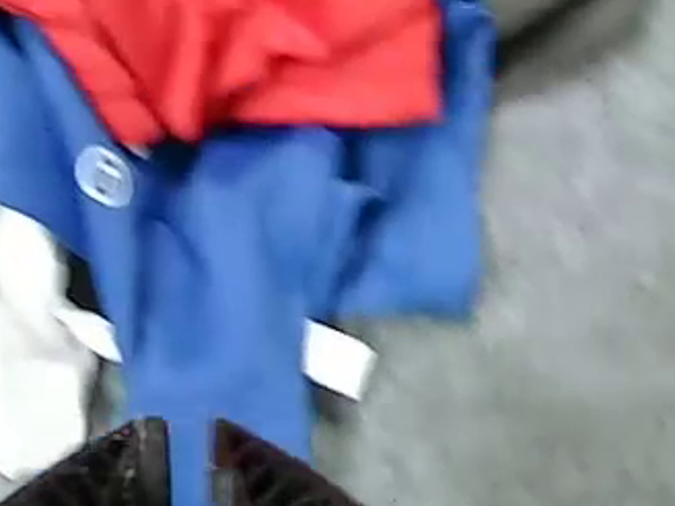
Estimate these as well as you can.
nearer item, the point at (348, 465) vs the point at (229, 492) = point at (229, 492)
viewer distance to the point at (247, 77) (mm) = 219
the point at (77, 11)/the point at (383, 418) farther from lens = point at (383, 418)
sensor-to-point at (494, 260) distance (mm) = 262
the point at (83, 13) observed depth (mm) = 194
